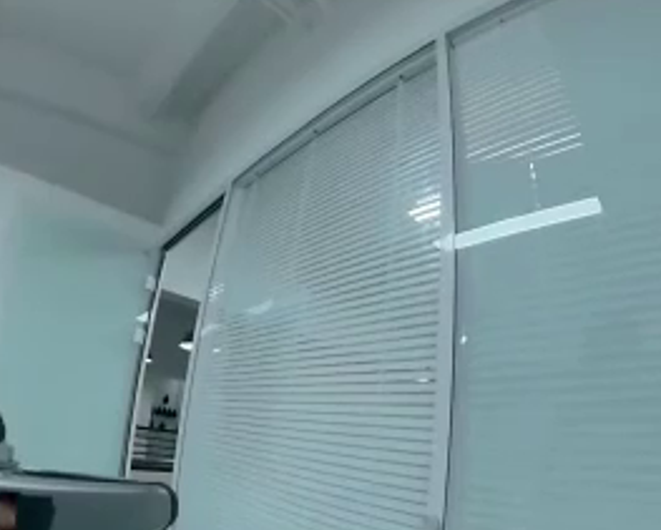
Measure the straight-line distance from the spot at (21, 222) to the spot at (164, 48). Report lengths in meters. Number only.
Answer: 1.45
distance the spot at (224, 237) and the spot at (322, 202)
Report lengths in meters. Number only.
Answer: 0.64
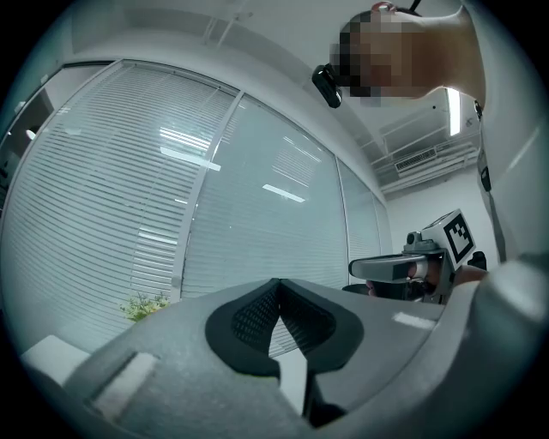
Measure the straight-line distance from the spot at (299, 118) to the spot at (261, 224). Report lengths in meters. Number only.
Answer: 1.12
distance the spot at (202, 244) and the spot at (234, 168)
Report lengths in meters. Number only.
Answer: 0.37
